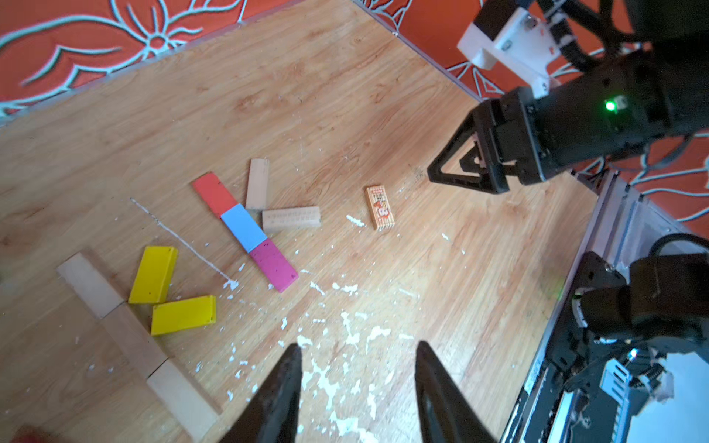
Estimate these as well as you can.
Operator: Is the gripper's horizontal pixel coordinate larger or smaller than the blue block at pixel (237, 219)'s, when x is measured from the left edge of the camera image?
a: larger
b: smaller
Robot: a
Operator: For a person standing where the camera is and facing the same way, which hand, right or left, is farther from the red block at pixel (212, 191)?
a: right
b: left
Robot: a
